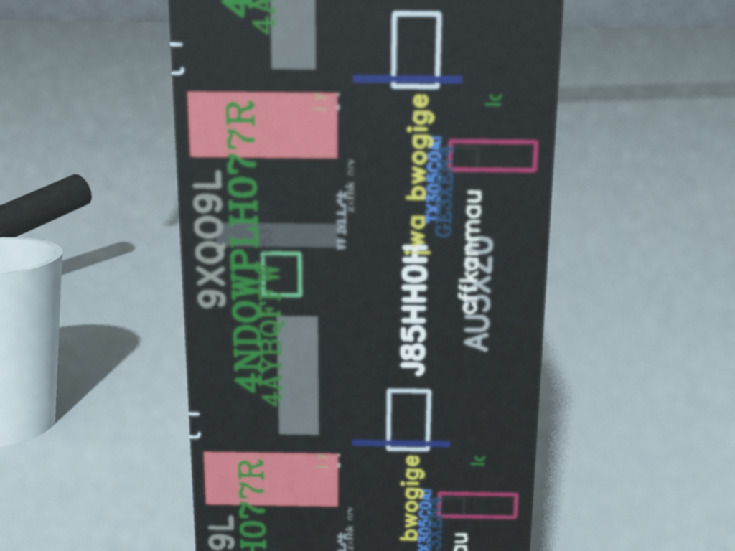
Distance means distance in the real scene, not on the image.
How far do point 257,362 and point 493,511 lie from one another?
0.045 meters

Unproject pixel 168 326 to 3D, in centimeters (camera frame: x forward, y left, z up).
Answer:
(60.2, 11.9, -3.0)

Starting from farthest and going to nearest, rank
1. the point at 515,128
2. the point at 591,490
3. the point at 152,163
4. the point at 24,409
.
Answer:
the point at 152,163 → the point at 24,409 → the point at 591,490 → the point at 515,128

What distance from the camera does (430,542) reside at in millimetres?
164

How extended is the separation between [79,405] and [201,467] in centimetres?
35.1

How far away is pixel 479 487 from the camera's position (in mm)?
161

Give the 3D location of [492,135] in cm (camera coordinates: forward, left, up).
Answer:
(14.5, -1.8, 2.0)

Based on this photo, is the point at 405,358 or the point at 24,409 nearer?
the point at 405,358

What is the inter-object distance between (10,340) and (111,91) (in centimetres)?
138.0

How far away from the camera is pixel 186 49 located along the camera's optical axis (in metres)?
0.142

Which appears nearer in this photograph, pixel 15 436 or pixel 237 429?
pixel 237 429

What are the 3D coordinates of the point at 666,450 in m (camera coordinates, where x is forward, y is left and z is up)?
(0.450, -0.134, -0.078)

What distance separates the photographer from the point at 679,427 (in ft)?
1.549

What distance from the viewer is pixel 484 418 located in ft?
0.517

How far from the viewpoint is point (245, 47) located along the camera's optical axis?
0.142 metres

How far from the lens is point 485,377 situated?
0.510 feet

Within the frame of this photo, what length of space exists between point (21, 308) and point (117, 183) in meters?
0.586

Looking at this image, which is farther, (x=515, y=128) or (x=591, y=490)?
(x=591, y=490)

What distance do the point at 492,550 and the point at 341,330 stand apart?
4.5 centimetres

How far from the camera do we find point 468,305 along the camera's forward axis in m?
0.152

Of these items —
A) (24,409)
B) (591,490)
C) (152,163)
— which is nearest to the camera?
(591,490)

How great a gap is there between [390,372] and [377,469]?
0.66 inches

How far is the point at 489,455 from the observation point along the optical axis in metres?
0.159
